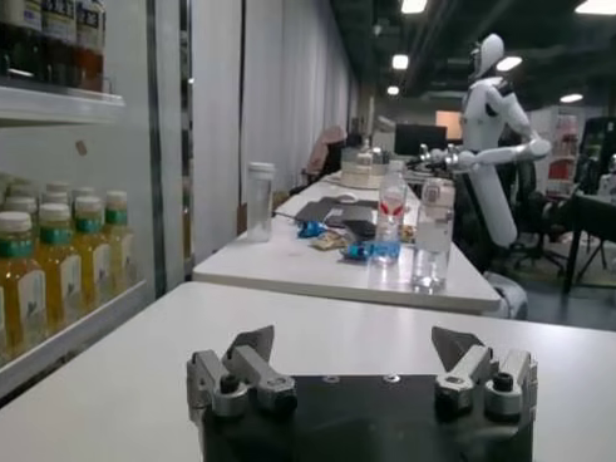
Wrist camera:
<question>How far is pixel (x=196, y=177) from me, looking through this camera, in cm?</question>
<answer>255.6 centimetres or so.</answer>
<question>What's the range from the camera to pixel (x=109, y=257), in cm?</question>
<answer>77.6 centimetres, roughly.</answer>
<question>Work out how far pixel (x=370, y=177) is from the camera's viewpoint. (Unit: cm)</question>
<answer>That's 233.4 centimetres.</answer>
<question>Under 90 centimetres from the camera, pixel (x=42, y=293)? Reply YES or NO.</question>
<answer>YES</answer>
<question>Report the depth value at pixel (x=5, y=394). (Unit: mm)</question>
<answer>Close to 564 millimetres.</answer>
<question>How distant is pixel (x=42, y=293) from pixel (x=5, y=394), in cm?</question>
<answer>They're about 14.0 centimetres apart.</answer>
